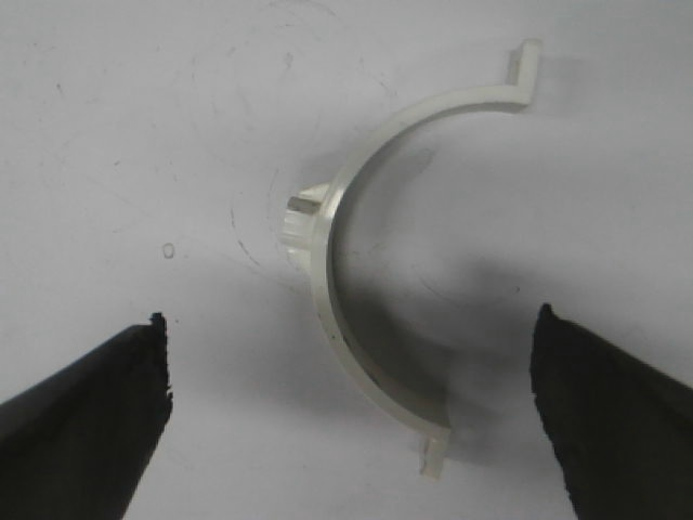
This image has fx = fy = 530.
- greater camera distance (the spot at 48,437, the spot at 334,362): the spot at 334,362
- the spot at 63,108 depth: 206 mm
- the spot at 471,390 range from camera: 203 mm
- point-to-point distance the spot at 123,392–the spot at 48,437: 18 mm
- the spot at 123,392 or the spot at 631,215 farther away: the spot at 631,215
